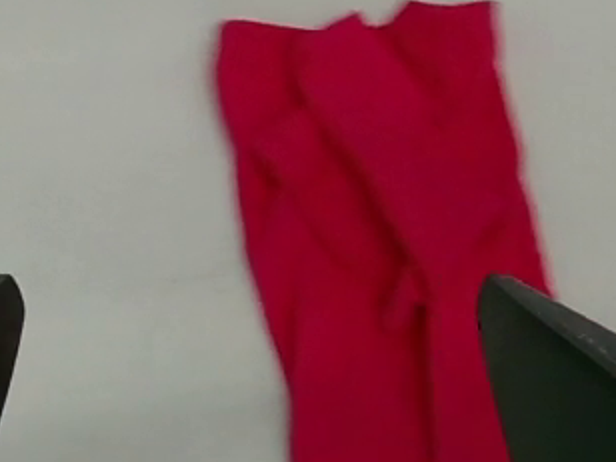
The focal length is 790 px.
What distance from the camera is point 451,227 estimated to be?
19.69 inches

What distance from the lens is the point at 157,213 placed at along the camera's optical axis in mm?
518

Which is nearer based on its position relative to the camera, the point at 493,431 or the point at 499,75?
the point at 493,431

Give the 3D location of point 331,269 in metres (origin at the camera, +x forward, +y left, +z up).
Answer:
(0.504, -0.011, -0.024)

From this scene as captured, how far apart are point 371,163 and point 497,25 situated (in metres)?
0.148

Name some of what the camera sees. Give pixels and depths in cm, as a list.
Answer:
- strip [391, 311]: 48.8 cm

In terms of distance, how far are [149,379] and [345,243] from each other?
0.148 m

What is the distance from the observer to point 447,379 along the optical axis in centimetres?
48.0

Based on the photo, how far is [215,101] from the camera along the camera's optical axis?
549 millimetres

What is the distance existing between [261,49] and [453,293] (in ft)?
0.685

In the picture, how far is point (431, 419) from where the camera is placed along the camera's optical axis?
476mm

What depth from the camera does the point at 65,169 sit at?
52.3 cm

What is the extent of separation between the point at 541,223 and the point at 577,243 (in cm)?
2.7

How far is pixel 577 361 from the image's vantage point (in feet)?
0.356

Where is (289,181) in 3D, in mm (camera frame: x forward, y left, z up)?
(511, 16, 32)

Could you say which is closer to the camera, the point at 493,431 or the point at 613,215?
the point at 493,431

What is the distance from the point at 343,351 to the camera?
490mm
